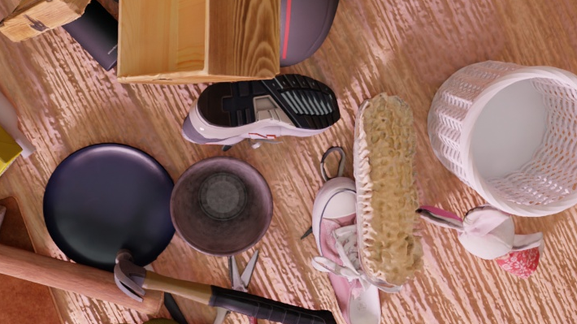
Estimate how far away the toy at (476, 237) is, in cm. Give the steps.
Edges: (420, 206), (538, 265)
Actual size ≈ 18.9 cm
Apparent size = √((538 - 420)² + (265 - 206)²) = 132 px
Focal length ≈ 750 px
Depth = focal length · actual size / apparent size = 750 · 18.9 / 132 = 107.4 cm
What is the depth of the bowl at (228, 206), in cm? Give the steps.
Edges: (169, 204), (273, 204)
Actual size ≈ 15.0 cm
Apparent size = 273 - 169 = 104 px
Depth = focal length · actual size / apparent size = 750 · 15.0 / 104 = 108.2 cm
